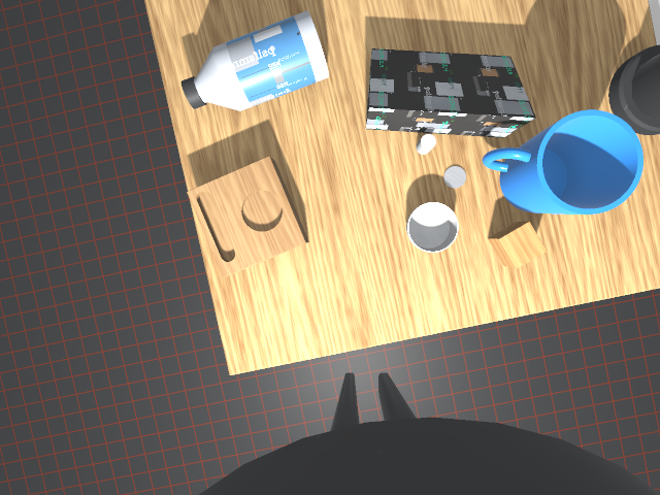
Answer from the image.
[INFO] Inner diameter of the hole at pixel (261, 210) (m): 0.044
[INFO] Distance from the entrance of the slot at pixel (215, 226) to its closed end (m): 0.010
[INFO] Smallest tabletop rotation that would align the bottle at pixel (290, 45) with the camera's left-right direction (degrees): 20
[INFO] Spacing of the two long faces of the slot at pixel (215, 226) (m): 0.016
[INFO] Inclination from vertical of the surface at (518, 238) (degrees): 90
